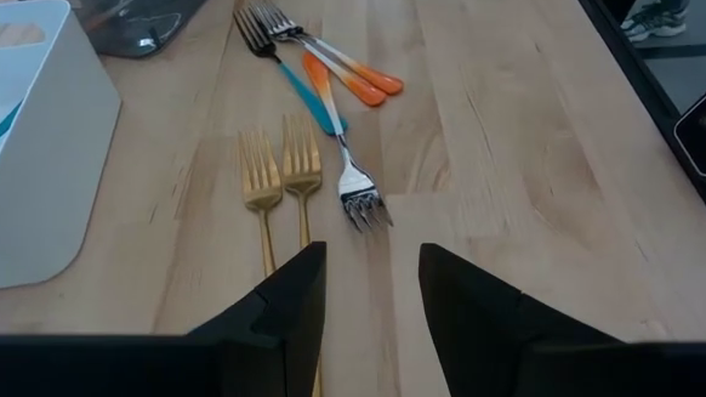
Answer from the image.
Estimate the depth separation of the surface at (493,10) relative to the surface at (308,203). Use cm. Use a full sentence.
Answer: Relative to the surface at (308,203), the surface at (493,10) is further back by 10.8 centimetres.
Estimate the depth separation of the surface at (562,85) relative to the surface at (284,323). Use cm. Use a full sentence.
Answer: Relative to the surface at (284,323), the surface at (562,85) is further back by 24.9 centimetres.
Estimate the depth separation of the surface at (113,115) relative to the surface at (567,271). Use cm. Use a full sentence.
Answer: Relative to the surface at (567,271), the surface at (113,115) is further back by 8.5 centimetres.
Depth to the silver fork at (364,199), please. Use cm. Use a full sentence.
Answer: The silver fork at (364,199) lies at roughly 26.0 centimetres from the camera.
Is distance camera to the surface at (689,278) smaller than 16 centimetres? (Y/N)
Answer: N.
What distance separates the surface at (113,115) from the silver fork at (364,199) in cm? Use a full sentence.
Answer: Between the surface at (113,115) and the silver fork at (364,199), the distance is 22.1 centimetres.
